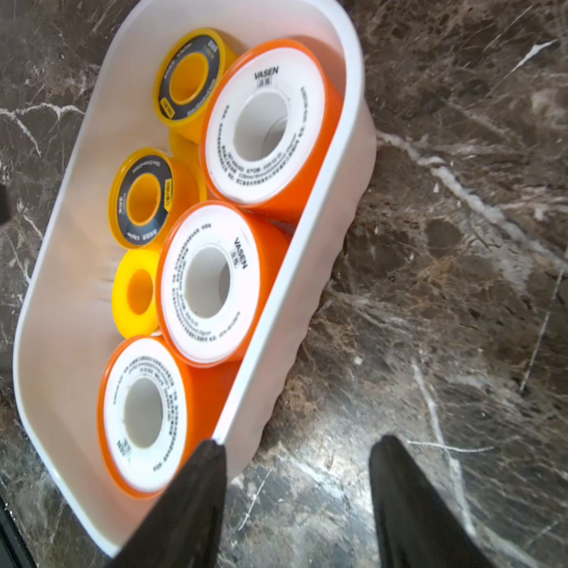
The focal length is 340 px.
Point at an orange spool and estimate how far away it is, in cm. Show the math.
Position in the image: (161, 398)
Opposite edges: (124, 491), (177, 355)
Span in the image = √((177 − 124)² + (491 − 355)²) = 146 px
Actual span ≈ 7.2 cm
Distance from the camera = focal length × actual span / span in the image = 340 × 7.2 / 146 = 16.8 cm
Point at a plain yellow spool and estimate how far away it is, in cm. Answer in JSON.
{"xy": [133, 288], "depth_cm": 22.8}
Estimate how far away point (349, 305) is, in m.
0.182
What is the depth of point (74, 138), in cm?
32.7
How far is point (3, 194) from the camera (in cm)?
13.6
